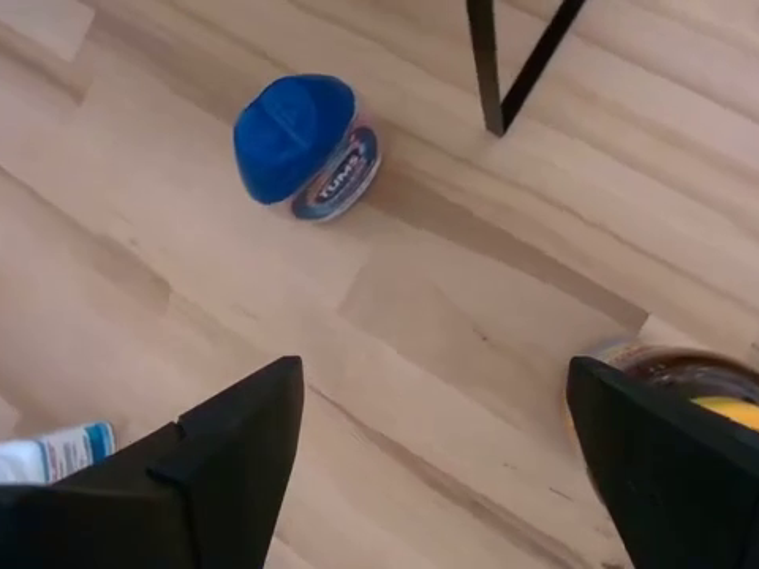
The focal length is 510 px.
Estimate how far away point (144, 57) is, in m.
0.356
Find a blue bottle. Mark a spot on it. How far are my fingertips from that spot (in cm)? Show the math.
Where the fingertips would meet: at (442, 374), depth ≈ 10.9 cm
Blue bottle: at (307, 143), depth ≈ 23.3 cm
Forward = object depth - fingertip depth = 23.3 - 10.9 = 12.4 cm
Right of the fingertips ≈ -4.9 cm
Down from the fingertips ≈ -8.4 cm
Total distance = √(forward² + right² + down²) = √(12.4² + (-4.9)² + (-8.4)²) = 15.8 cm
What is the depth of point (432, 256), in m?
0.303
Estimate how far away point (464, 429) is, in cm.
29.4
